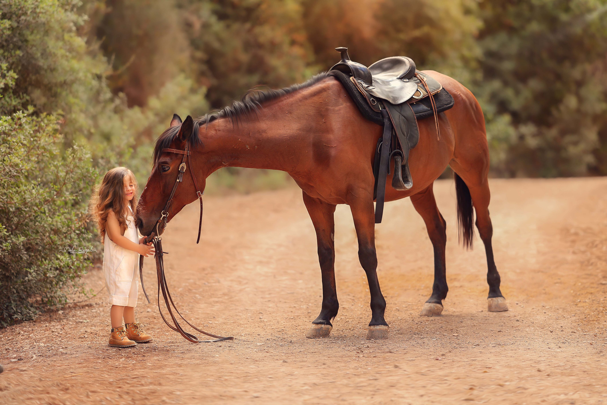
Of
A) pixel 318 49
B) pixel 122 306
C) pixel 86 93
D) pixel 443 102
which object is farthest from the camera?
pixel 318 49

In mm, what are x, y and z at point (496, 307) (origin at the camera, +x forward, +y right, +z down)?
(10117, 1821, 990)

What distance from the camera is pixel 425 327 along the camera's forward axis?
9.14 m

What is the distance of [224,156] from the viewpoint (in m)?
7.88

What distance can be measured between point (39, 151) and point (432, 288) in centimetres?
431

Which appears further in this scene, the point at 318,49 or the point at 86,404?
the point at 318,49

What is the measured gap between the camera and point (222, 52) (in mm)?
35687

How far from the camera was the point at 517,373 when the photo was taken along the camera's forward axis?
6.30 m

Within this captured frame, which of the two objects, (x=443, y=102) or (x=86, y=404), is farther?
(x=443, y=102)

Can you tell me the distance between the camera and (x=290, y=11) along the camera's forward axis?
37656 mm

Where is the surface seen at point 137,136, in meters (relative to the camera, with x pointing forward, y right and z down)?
(22.67, -3.52, -1.40)

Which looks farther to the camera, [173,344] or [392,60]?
[392,60]

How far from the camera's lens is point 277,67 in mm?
37031

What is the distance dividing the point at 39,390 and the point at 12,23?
676cm

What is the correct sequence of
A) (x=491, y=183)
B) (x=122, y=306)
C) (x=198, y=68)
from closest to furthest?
(x=122, y=306) → (x=491, y=183) → (x=198, y=68)

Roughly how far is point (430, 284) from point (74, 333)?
502 centimetres

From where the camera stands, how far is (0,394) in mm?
5781

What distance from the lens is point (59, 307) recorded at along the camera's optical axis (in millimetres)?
11023

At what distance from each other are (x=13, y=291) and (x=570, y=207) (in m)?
12.8

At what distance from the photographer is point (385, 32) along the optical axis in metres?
41.2

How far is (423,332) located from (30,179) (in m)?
4.91

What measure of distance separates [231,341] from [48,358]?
1457 millimetres

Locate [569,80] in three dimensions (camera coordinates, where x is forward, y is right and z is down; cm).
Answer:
(4462, 1108, -507)
